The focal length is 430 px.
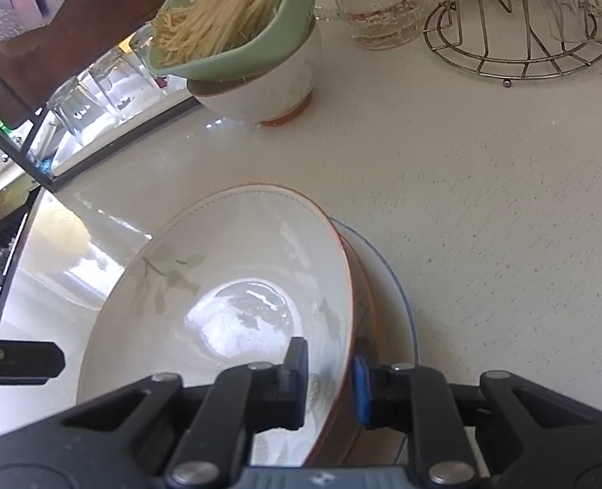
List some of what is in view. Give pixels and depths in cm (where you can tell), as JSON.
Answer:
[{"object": "stacked plates", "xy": [385, 285]}, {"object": "tilted white orange-rimmed plate", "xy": [224, 303], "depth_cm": 21.7}]

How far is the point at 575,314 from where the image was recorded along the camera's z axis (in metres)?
0.179

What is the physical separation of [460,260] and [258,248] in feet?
0.354

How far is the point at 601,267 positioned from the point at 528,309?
0.153 ft

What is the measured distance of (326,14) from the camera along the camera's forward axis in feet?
1.233

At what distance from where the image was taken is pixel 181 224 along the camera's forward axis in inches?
9.12

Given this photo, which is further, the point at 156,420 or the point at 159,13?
the point at 159,13

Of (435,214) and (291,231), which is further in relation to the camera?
(435,214)

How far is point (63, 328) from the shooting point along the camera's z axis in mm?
346

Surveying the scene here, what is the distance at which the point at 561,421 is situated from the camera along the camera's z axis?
0.066 meters

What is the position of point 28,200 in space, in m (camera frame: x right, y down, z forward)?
(-0.409, -0.064, 0.557)

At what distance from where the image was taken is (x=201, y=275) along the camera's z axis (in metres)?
0.228

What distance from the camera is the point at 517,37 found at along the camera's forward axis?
0.296m

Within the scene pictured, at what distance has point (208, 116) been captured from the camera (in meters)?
0.420

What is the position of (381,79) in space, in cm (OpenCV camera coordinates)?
(6.6, -13.7, 33.6)

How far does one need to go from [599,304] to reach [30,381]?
280 mm

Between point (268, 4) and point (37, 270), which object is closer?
point (268, 4)

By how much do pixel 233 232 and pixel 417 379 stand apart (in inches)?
5.75
